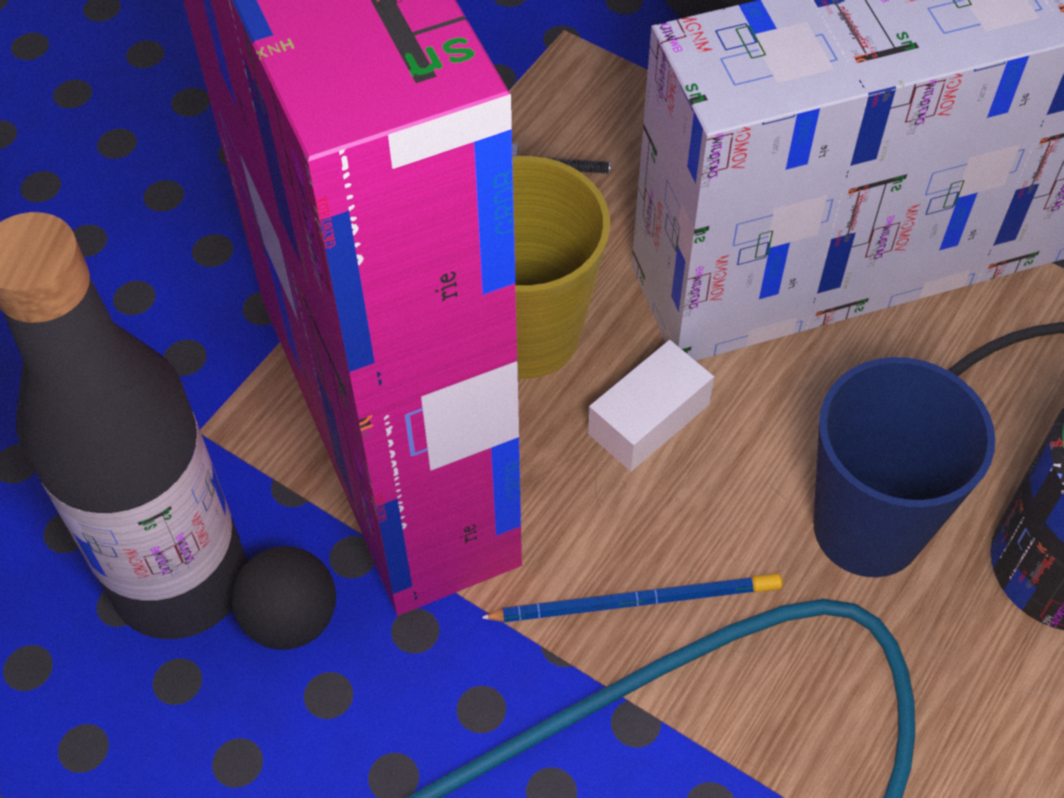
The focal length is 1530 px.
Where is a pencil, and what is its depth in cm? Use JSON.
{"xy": [637, 598], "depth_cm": 65.0}
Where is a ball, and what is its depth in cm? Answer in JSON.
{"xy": [284, 598], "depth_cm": 61.5}
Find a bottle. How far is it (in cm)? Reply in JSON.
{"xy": [114, 442], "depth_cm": 52.5}
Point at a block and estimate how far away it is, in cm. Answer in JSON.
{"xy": [650, 405], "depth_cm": 68.1}
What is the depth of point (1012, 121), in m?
0.64
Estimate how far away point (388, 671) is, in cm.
64.2
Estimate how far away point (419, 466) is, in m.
0.56
